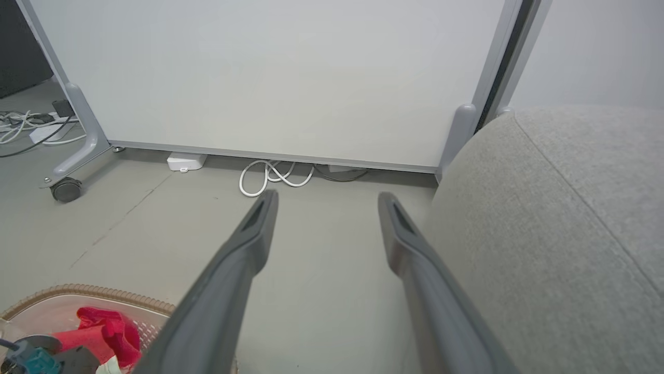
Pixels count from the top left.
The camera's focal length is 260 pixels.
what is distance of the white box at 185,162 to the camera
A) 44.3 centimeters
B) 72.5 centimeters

B

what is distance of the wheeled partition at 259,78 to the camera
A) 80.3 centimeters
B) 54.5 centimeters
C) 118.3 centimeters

B

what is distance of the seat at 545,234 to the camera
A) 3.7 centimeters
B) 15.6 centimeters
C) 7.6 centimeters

B

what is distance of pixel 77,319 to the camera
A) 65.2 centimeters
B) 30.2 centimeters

B

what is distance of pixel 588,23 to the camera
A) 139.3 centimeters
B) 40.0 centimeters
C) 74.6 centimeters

B

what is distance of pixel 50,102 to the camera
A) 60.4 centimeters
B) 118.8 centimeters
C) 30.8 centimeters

B

